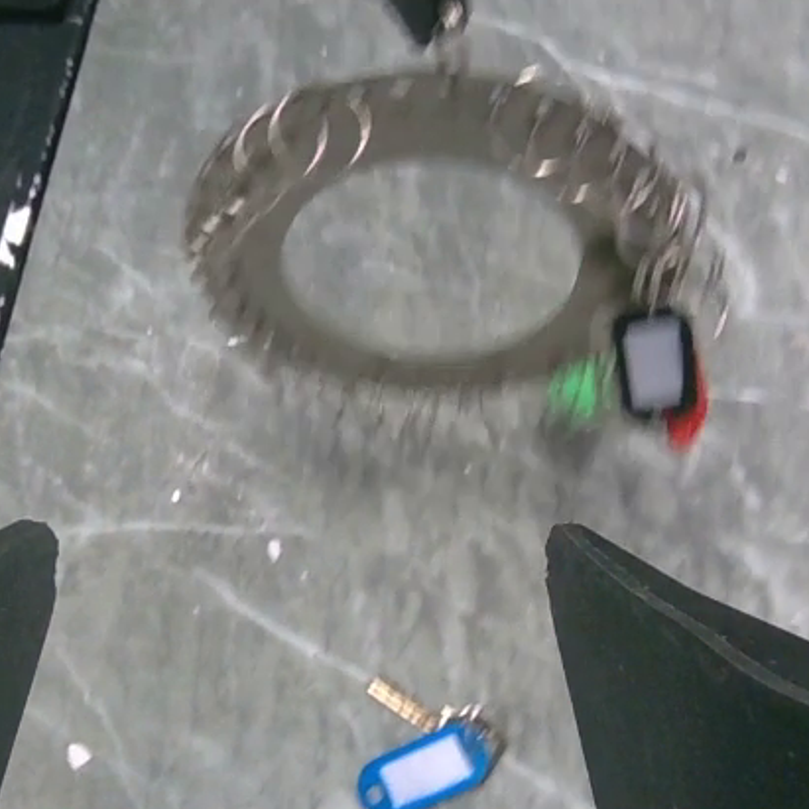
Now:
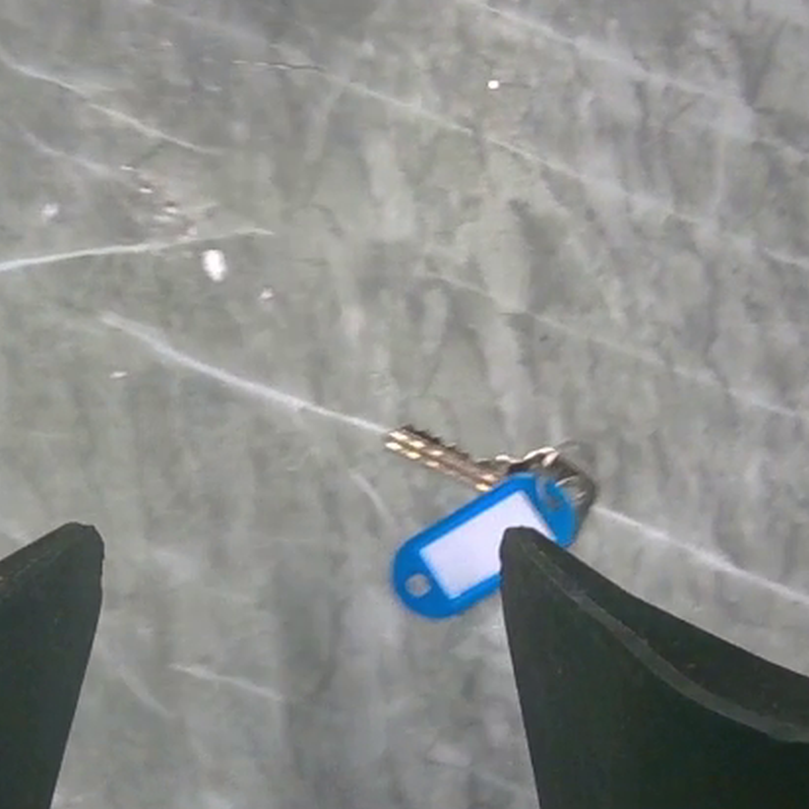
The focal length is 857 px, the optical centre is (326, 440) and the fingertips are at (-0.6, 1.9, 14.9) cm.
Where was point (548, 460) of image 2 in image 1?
[473, 715]
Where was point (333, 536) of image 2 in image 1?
[321, 748]
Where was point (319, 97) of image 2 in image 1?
[358, 460]
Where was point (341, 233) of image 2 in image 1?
[359, 544]
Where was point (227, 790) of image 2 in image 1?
out of view
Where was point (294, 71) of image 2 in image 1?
[346, 442]
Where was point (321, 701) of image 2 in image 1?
out of view
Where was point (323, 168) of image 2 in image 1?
[354, 502]
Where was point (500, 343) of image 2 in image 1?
[453, 633]
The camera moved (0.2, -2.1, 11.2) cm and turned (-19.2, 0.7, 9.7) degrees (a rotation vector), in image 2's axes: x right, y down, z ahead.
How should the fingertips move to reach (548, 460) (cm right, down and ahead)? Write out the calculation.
In image 1: (473, 715)
Lens distortion: small
Without the rotation = (473, 715) rotated by (19.2, -0.7, -9.7) degrees = (475, 394)
Disparity in x = 475 - 548 = -73 px
Pixels from centre = 475 - 326 = 149 px
Depth = (focal length * move right - pixels from centre * move ahead) / disparity = (857 * 0.2 - 149 * 11.2) / (-73) = (171.4 - 1668.8) / (-73) = -1497.4 / (-73) = 20.5 cm
Right of the camera = (x - centre x) * depth / focal length = (548 - 326) * 20.5 / 857 = 5.3 cm
Down from the camera = (y - centre y) * depth / focal length = (460 - 440) * 20.5 / 857 = 0.5 cm
Offset = (right, down, depth) - fingertips = (5.3, 0.5, 20.5) - (-0.6, 1.9, 14.9) = (5.9, -1.4, 5.6) cm
Between the fingers? no
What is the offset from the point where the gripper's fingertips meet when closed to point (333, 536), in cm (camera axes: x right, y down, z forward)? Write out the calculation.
In image 1: (321, 748)
Lens distortion: small
Without the rotation = (321, 748) rotated by (19.2, -0.7, -9.7) degrees = (336, 447)
Disparity in y = 447 - 536 = -89 px
Pixels from centre = 447 - 440 = 7 px
Depth = (focal length * move down - pixels from centre * move ahead) / disparity = (857 * (-2.1) - 7 * 11.2) / (-89) = (-1799.7 - 78.4) / (-89) = -1878.1 / (-89) = 21.1 cm
Right of the camera = (x - centre x) * depth / focal length = (333 - 326) * 21.1 / 857 = 0.2 cm
Down from the camera = (y - centre y) * depth / focal length = (536 - 440) * 21.1 / 857 = 2.4 cm
Offset = (right, down, depth) - fingertips = (0.2, 2.4, 21.1) - (-0.6, 1.9, 14.9) = (0.8, 0.5, 6.2) cm
Between the fingers? no
